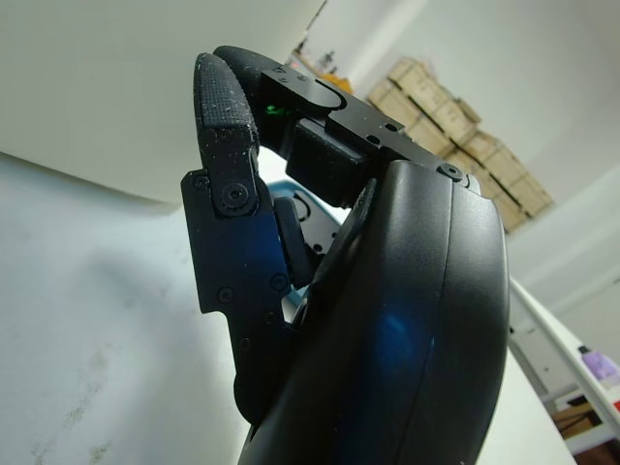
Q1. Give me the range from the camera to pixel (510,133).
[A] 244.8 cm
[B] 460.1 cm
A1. [A] 244.8 cm

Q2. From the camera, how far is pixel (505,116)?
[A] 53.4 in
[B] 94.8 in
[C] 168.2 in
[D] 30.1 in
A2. [B] 94.8 in

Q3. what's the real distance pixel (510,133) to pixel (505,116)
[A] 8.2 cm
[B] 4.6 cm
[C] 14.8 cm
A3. [C] 14.8 cm

